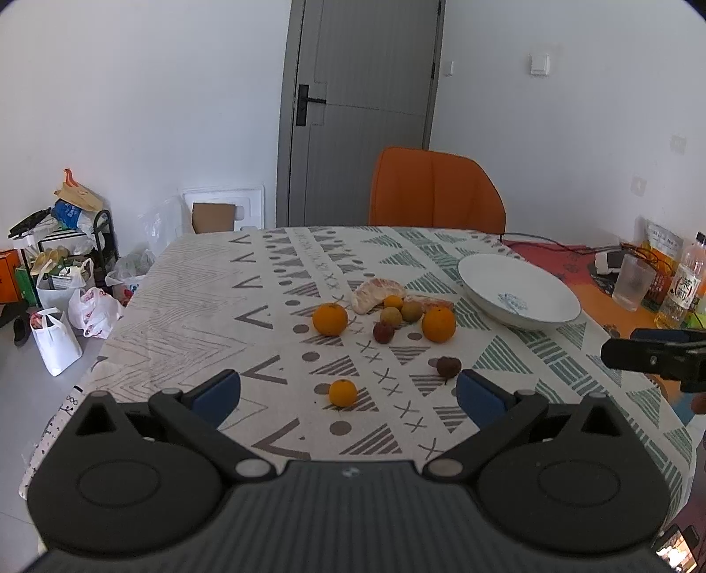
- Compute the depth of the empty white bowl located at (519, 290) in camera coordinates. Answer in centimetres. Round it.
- 49 centimeters.
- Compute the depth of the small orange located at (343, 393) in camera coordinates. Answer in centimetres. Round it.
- 27 centimeters.
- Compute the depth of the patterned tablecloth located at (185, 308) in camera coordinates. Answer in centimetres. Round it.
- 37 centimeters.
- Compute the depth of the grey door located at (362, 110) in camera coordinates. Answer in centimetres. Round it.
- 161 centimeters.
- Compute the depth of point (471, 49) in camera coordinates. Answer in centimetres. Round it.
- 125 centimeters.
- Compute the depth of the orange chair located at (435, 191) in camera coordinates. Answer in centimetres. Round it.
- 98 centimeters.
